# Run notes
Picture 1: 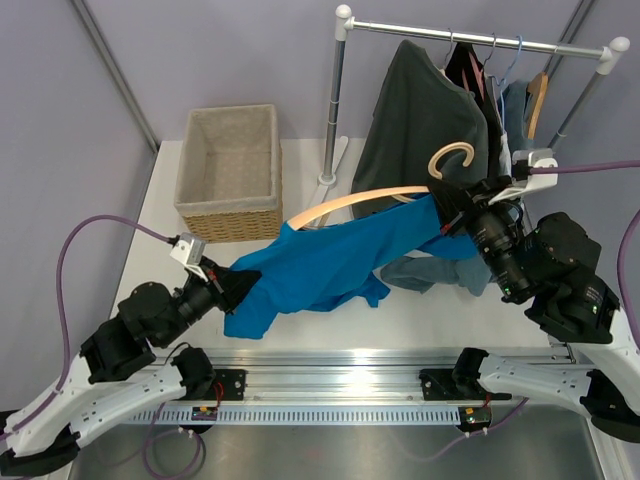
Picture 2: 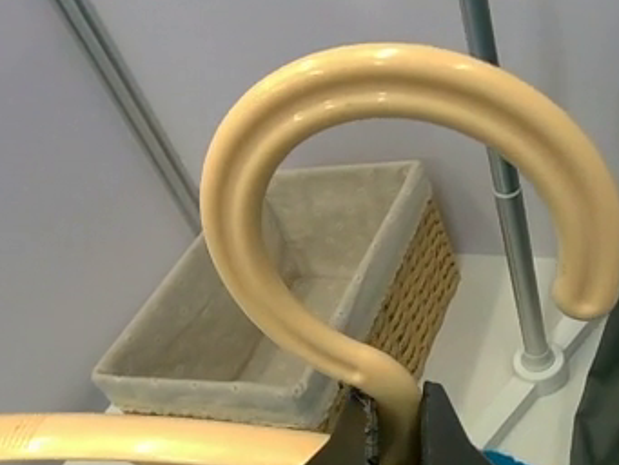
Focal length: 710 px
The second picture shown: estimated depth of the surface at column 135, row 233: 105.4 centimetres.
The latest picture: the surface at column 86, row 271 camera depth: 98.8 centimetres.
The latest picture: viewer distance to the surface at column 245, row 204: 11.1 centimetres.
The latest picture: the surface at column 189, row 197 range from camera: 111.1 centimetres.
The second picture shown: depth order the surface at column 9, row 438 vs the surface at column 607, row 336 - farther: The surface at column 607, row 336.
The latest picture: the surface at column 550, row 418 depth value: 68.0 centimetres.
